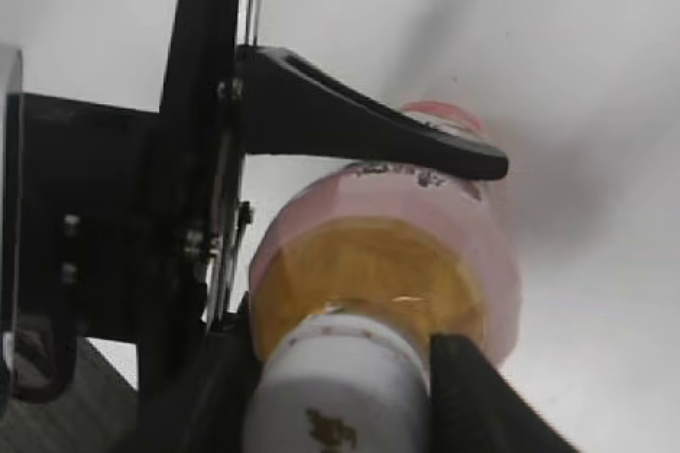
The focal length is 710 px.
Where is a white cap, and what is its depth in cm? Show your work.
Position in the image: (336, 423)
Edge pixels: (251, 402), (425, 446)
Apparent span = sqrt((425 - 251)**2 + (446 - 402)**2) = 179 px
Actual span ~ 2.6 cm
Depth = focal length * actual span / apparent span = 710 * 2.6 / 179 = 10.3 cm
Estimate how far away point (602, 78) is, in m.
0.290
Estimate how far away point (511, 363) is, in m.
0.298
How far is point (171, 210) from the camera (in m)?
0.163
